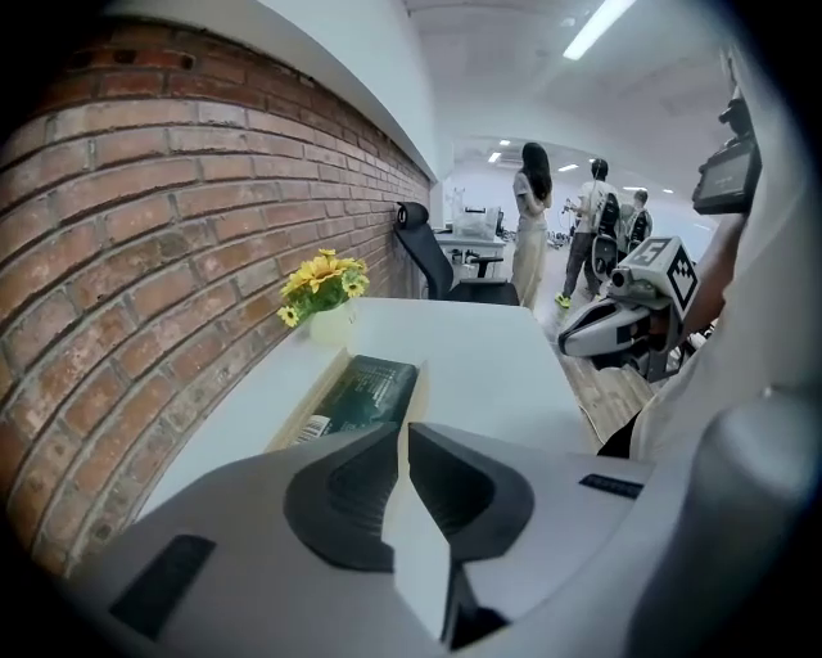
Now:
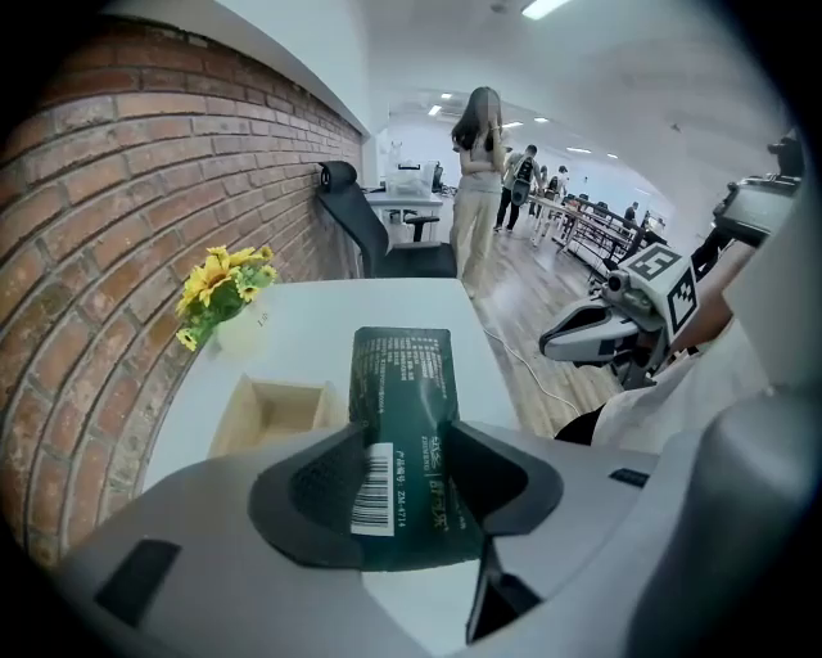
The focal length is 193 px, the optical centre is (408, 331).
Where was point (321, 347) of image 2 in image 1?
[404, 348]
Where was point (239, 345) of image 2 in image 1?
[329, 335]
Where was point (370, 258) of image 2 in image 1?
[437, 291]
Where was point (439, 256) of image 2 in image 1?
[502, 292]
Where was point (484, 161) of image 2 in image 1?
[545, 204]
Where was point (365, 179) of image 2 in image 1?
[432, 221]
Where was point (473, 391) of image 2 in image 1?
[545, 400]
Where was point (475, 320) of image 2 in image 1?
[545, 343]
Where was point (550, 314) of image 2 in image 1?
hidden
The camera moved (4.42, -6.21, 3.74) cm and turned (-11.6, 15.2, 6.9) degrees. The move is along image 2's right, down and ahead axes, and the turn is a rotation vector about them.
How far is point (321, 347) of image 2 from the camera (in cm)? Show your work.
Same point in image 1: (404, 348)
Lens distortion: small
Without the rotation = (404, 348) rotated by (11.6, -15.2, -6.9) degrees = (351, 312)
Parallax in y = 312 - 347 = -35 px
Pixels from centre = 312 - 331 = -19 px
Depth = (focal length * move down - pixels from centre * move ahead) / parallax = (193 * (-6.21) - (-19) * 3.74) / (-35) = (-1198.53 - (-71.06)) / (-35) = -1127.47 / (-35) = 32.2 cm
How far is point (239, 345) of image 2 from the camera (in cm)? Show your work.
Same point in image 1: (329, 335)
Lens distortion: too large to triangulate
Estimated depth: about 28.4 cm
